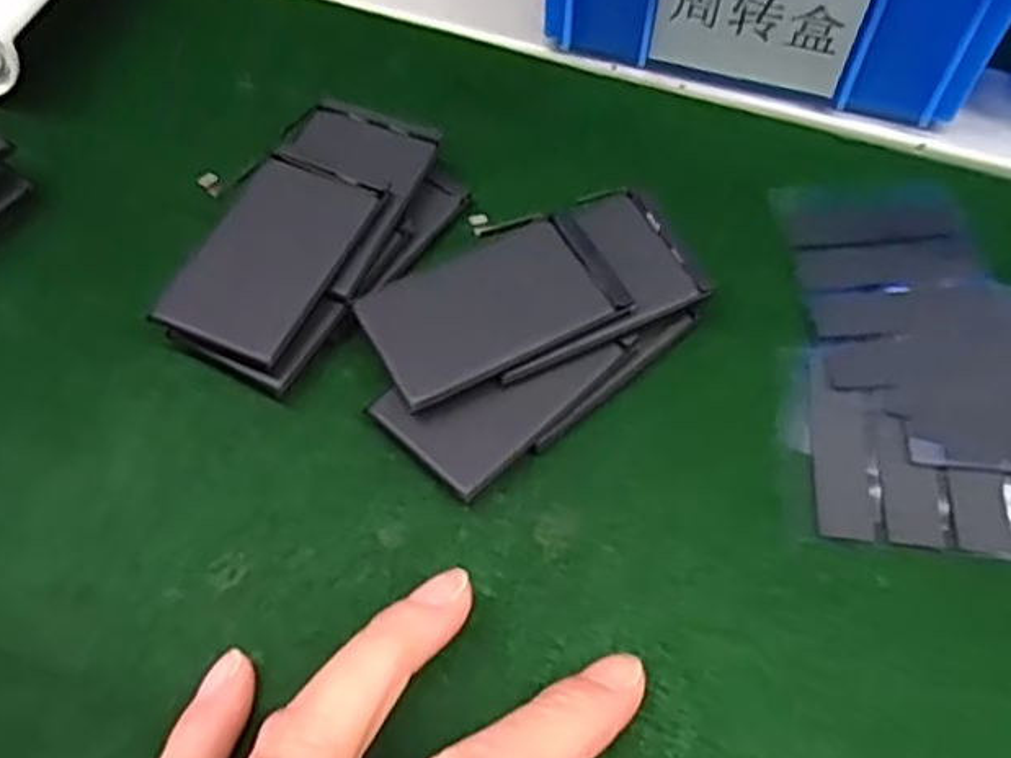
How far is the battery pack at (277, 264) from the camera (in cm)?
23.2
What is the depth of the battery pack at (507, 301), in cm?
22.5
